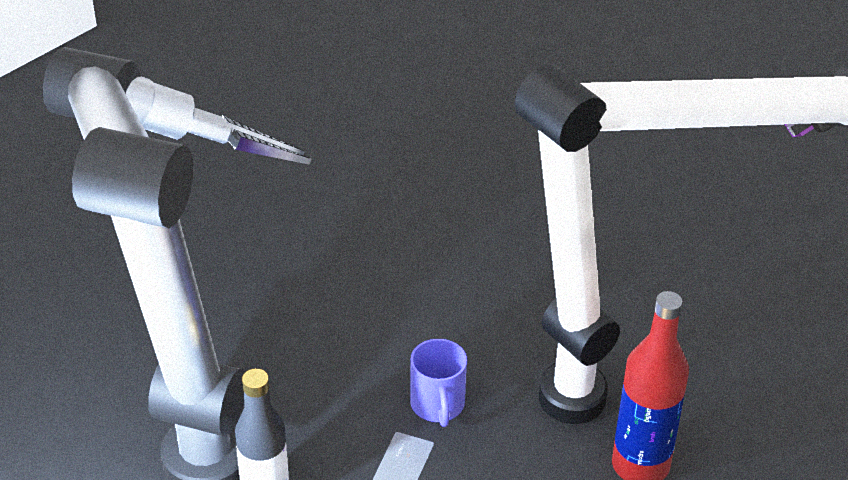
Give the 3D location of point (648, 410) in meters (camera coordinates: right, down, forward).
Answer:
(0.274, 0.208, 1.890)

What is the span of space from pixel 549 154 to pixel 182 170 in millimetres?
411

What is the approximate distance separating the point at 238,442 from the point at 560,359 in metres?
0.439

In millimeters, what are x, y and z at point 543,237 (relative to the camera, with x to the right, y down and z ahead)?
(179, -4, 2324)

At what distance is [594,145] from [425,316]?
0.468m

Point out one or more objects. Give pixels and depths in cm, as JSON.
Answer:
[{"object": "bottle", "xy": [652, 398], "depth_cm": 187.4}]

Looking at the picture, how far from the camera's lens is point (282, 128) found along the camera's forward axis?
250.2 cm

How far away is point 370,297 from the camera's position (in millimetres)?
2228

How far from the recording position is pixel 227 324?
2186 millimetres

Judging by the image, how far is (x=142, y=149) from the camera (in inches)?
60.80

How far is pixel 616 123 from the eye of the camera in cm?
169.5

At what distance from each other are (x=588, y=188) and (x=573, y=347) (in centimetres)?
27.2

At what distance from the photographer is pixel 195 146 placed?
2467mm

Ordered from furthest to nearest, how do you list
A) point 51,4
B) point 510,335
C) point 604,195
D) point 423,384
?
point 51,4
point 604,195
point 510,335
point 423,384

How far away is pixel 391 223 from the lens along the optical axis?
234.2 cm

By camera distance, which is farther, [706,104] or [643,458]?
[643,458]

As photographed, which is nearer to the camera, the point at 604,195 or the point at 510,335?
the point at 510,335

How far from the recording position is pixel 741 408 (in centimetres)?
208.5
